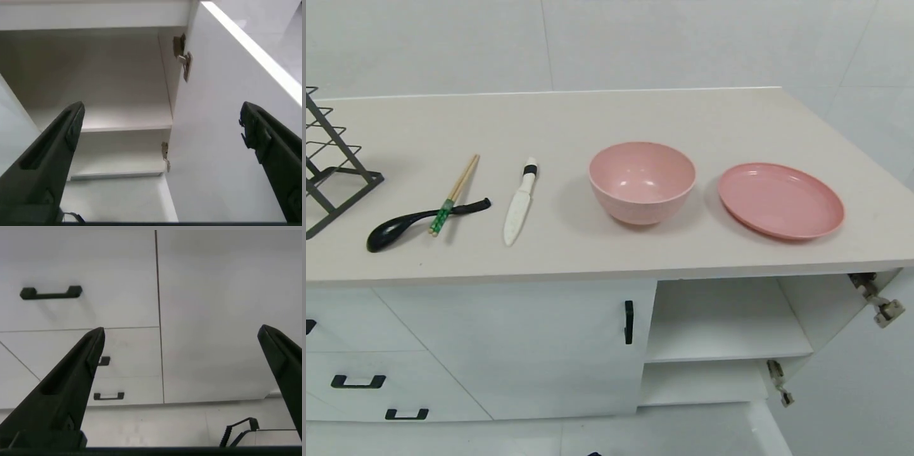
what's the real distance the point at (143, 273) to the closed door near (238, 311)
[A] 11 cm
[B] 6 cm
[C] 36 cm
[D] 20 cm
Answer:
[D]
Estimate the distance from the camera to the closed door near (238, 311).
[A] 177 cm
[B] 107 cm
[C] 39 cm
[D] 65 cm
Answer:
[C]
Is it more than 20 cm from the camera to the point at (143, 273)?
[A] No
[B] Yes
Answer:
[B]
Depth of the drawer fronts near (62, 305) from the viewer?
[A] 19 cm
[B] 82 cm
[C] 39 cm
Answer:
[C]
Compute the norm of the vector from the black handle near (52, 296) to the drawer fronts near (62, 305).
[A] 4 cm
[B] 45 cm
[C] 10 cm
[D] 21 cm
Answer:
[A]
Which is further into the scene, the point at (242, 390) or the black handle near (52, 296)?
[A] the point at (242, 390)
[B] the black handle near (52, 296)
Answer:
[A]
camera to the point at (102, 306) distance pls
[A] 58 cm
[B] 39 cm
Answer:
[B]
